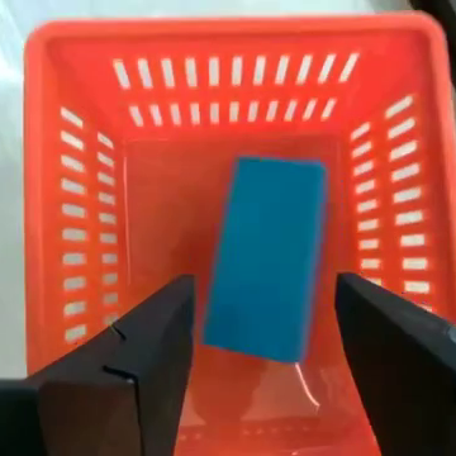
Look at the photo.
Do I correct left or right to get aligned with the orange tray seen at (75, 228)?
left
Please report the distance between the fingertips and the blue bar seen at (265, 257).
roughly 2.3 cm
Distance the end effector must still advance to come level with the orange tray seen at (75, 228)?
roughly 1.7 cm
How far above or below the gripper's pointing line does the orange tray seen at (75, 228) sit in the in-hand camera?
1.2 cm up
